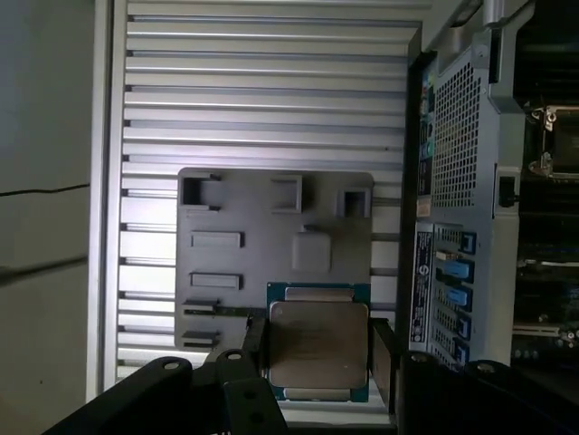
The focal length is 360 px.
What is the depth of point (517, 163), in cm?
22.6
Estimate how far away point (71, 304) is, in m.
1.275
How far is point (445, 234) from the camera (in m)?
0.335
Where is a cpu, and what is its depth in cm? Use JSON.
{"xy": [318, 343], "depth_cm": 15.5}
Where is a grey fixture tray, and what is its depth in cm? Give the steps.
Location: (272, 208)
Edges: (176, 259), (370, 264)
Apparent size = √((370 − 176)² + (264 − 259)²) = 194 px
True size ≈ 21.7 cm
Distance = focal length × true size ÷ apparent size = 360 × 21.7 ÷ 194 = 40.3 cm
